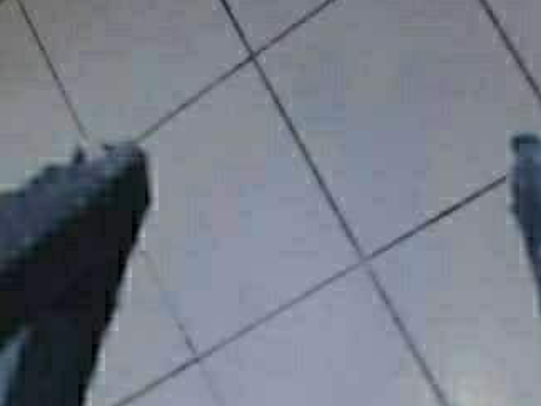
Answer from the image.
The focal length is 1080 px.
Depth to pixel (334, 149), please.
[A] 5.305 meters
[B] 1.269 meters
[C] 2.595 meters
[B] 1.269 meters
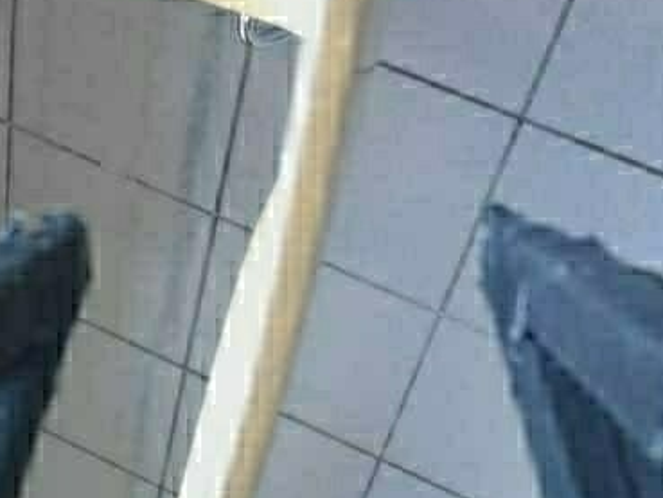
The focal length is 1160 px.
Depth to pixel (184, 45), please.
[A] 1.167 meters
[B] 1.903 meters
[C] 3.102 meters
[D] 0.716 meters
[A] 1.167 meters
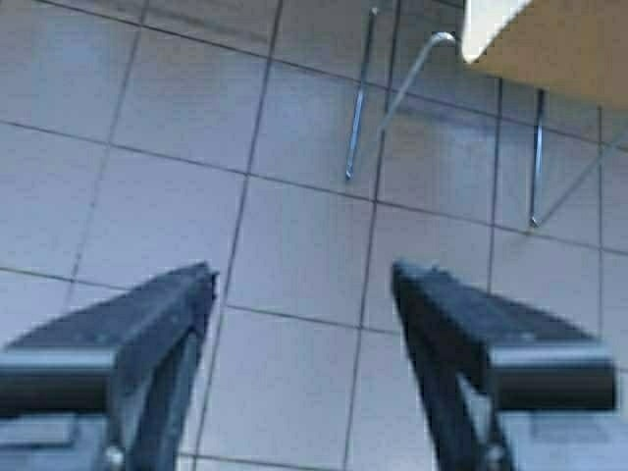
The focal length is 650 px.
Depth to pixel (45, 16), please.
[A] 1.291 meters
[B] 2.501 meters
[A] 1.291 meters
